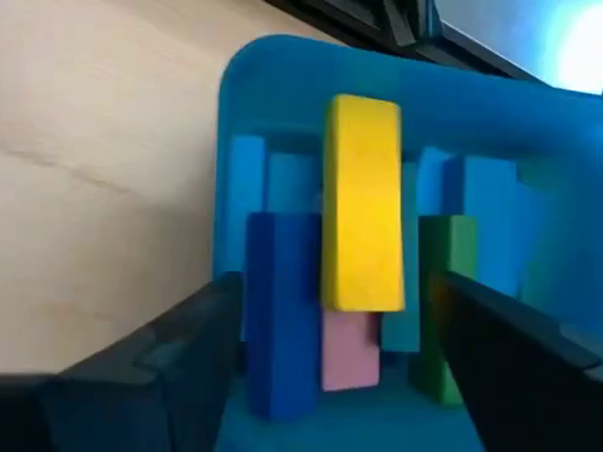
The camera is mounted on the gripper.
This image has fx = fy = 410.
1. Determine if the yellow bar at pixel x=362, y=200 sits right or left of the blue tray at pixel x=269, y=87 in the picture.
right
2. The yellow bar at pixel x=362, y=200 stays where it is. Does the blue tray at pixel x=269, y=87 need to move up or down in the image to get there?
down
